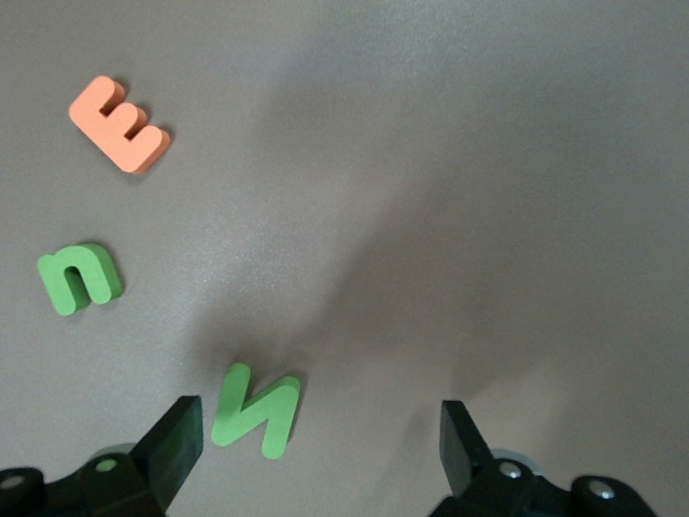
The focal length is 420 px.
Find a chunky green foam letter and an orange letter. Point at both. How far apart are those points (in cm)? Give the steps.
Chunky green foam letter: at (238, 417), depth ≈ 16.3 cm
Orange letter: at (113, 123), depth ≈ 14.7 cm
Offset across the image ≈ 11.7 cm
Depth offset = 16.3 - 14.7 = 1.6 cm
Total distance = √(offset across the image² + depth offset²) = √(11.7² + 1.6²) = 11.8 cm
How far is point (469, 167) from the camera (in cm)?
15.7
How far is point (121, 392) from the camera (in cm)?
16.8
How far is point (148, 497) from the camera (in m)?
0.088
